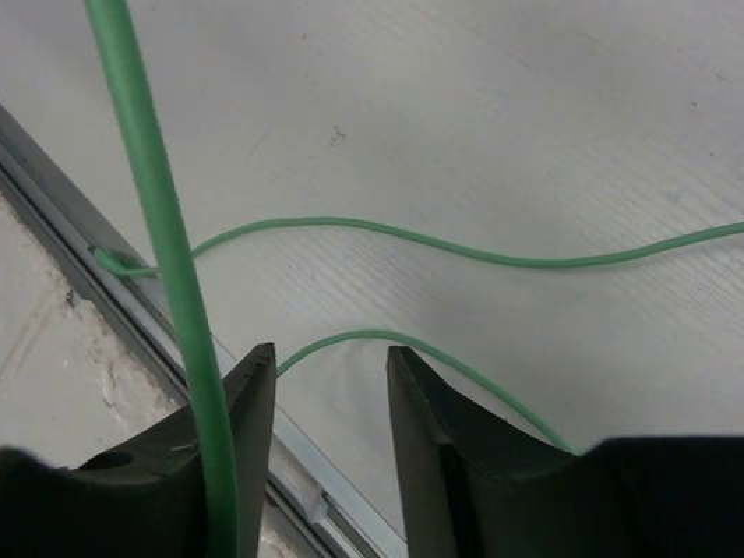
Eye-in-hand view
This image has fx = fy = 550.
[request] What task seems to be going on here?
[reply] Handling a green cable or cord
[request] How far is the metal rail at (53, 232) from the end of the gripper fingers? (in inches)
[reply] Something like 9.8 inches.
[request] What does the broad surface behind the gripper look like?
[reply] A pale, whitish flat surface
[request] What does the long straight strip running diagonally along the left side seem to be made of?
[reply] Metal
